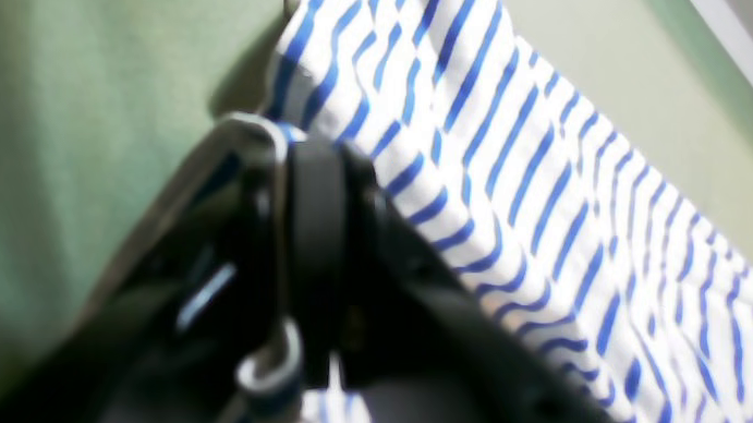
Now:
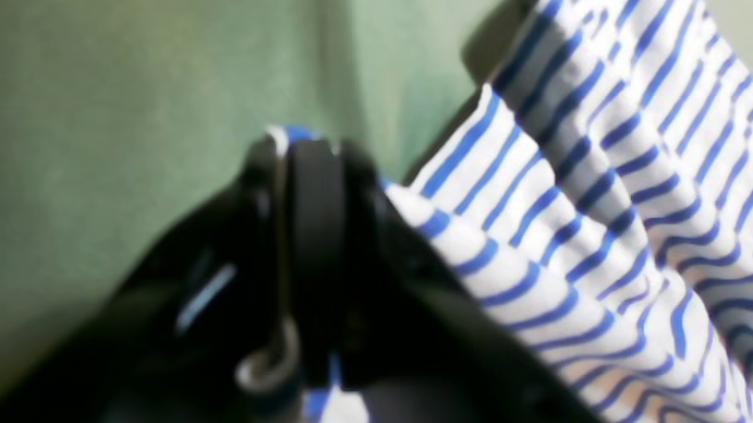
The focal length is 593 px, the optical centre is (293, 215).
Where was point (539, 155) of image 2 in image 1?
hidden
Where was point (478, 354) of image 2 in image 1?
on the gripper
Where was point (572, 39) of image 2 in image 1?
[323, 80]
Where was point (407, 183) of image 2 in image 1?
hidden
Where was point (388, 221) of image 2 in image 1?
on the gripper
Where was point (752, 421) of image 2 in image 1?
out of view
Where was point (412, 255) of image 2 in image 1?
on the gripper
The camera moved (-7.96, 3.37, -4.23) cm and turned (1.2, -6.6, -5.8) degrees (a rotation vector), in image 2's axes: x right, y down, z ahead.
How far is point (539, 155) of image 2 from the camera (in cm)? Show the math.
Match in image 1: hidden, so can't triangulate
Depth by eye ≈ 26.6 cm
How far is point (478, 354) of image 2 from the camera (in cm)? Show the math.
Match in image 1: it moves with the camera, so can't triangulate
Depth by eye ≈ 6.9 cm
